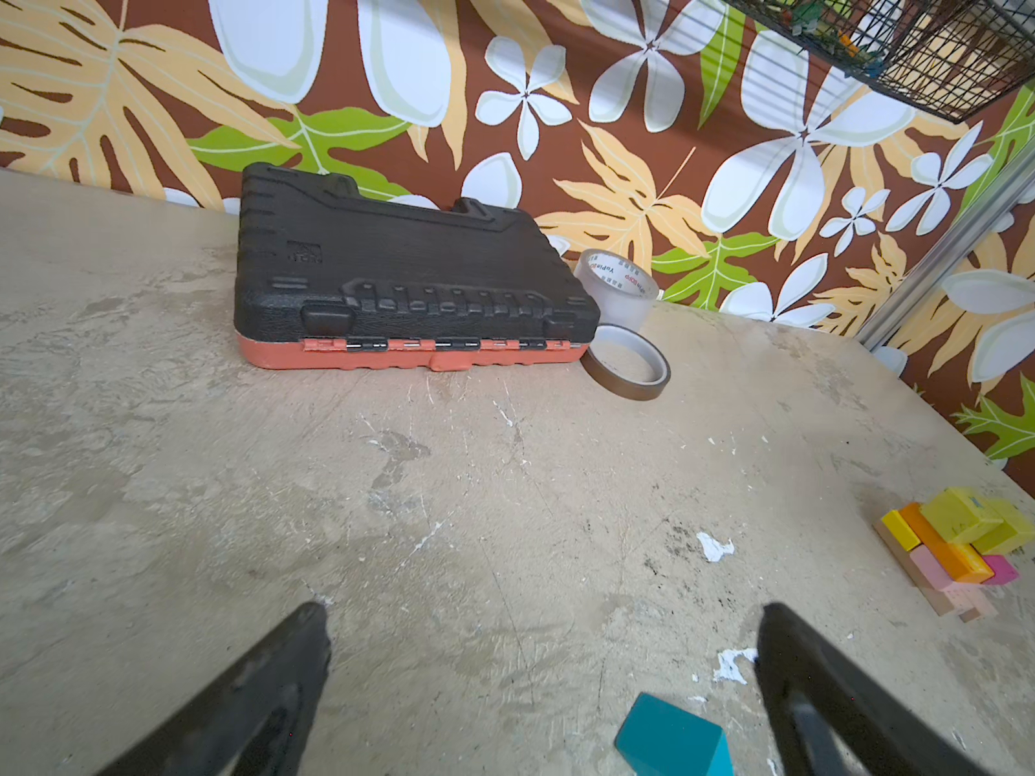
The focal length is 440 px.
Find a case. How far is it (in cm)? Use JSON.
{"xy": [374, 284], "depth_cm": 28.7}
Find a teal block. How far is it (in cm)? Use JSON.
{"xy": [667, 742], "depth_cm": 19.6}
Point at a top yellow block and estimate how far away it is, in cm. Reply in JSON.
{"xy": [960, 515], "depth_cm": 32.3}
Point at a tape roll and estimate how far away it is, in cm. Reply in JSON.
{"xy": [611, 332], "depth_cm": 44.8}
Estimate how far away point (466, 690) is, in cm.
19.7
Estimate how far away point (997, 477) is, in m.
0.548
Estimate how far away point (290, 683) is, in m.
0.080
